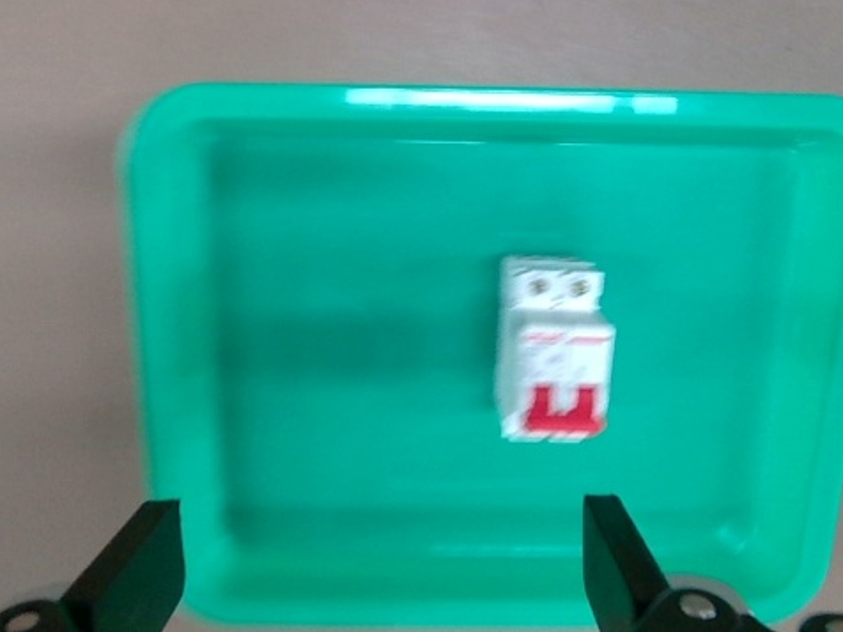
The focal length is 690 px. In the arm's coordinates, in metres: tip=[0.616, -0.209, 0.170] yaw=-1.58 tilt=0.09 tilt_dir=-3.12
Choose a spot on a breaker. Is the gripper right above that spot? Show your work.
Breaker: pixel (558, 354)
Spot straight below the gripper: (400, 306)
Offset right in the picture: about 0.065 m
Offset up in the picture: about -0.002 m
Picture right, in the arm's axes = (cos(yaw), sin(yaw)) = (cos(-1.58), sin(-1.58)) = (-0.009, -1.000)
Picture up, in the arm's axes = (-sin(yaw), cos(yaw)) = (1.000, -0.009)
Move = offset right * picture right + offset up * picture up = 0.065 * (-0.009, -1.000) + (-0.002) * (1.000, -0.009) = (-0.003, -0.065) m
Target = tip + move = (0.616, -0.209) + (-0.003, -0.065) = (0.613, -0.274) m
Distance to move = sqrt((-0.003)^2 + (-0.065)^2) = 0.065 m
Lined up (within 0.02 m)? 0.065 >= 0.02, so no
